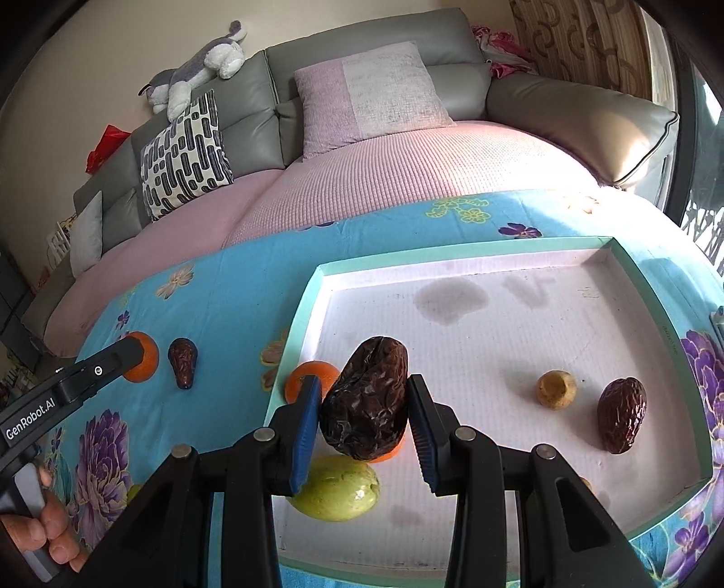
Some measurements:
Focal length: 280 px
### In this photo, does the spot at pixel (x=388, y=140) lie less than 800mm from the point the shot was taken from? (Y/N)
Y

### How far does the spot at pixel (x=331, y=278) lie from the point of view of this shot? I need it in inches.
10.0in

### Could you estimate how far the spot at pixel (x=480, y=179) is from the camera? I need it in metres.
0.372m

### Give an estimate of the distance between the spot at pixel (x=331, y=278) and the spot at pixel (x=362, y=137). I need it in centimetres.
54.7cm

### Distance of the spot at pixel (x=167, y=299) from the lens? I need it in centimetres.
35.7cm

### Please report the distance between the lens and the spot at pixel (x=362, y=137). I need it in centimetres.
61.1cm

